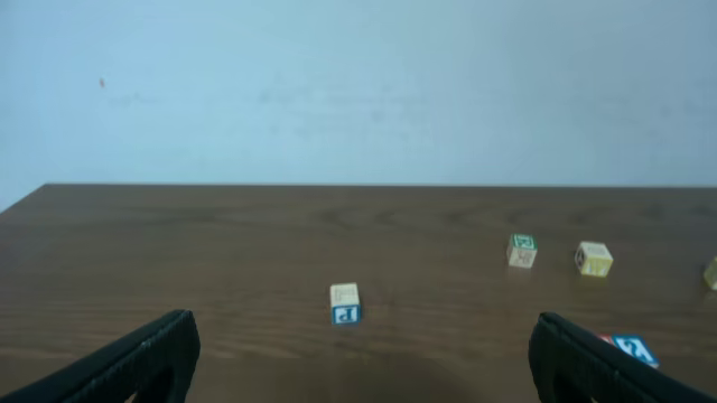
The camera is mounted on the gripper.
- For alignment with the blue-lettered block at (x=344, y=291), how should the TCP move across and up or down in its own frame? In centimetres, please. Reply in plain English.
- The in-plane displacement from the gripper axis to the blue-lettered block at (x=344, y=291) amounts to 1.8 cm to the left and 19.0 cm down.
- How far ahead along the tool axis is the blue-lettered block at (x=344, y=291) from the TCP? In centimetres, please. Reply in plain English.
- The remaining forward travel before the fingers are even with the blue-lettered block at (x=344, y=291) is 24.3 cm.
